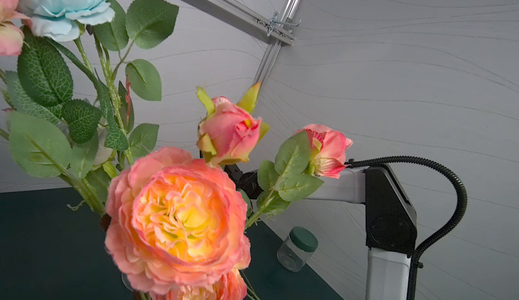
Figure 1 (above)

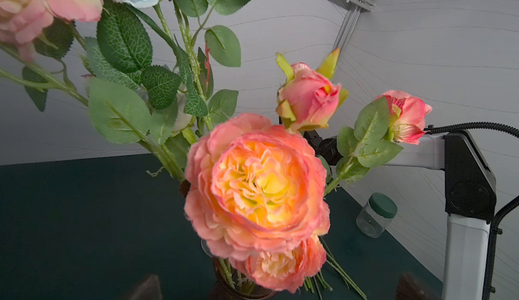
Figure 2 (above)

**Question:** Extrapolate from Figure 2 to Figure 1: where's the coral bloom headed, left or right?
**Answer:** left

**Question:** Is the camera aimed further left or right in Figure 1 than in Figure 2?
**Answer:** right

